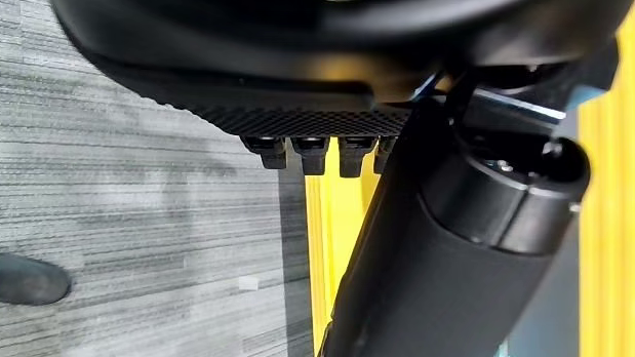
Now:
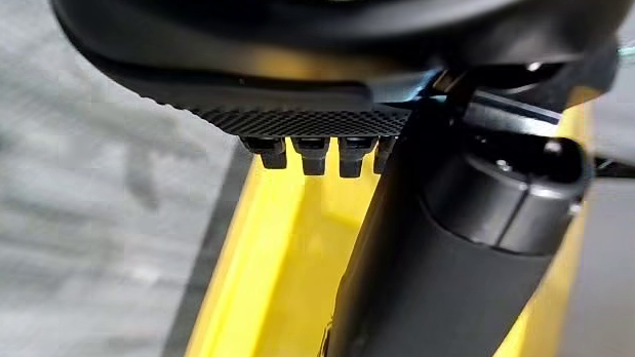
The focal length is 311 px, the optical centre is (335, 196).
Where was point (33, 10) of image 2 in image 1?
[70, 92]
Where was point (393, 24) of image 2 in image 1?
on the gripper
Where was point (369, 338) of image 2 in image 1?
on the gripper
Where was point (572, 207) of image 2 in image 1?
on the gripper
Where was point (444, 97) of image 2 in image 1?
on the gripper
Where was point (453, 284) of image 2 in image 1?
on the gripper
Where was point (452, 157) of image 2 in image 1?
on the gripper
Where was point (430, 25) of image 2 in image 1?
on the gripper
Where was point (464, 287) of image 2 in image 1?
on the gripper
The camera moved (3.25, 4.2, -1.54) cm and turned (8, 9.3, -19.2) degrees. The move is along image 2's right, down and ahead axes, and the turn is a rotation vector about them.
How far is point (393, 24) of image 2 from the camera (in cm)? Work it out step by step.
Same point in image 1: it moves with the camera, so can't triangulate
Depth ≈ 5.0 cm
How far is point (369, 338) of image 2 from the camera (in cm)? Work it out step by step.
Same point in image 1: it moves with the camera, so can't triangulate
Depth ≈ 8.9 cm
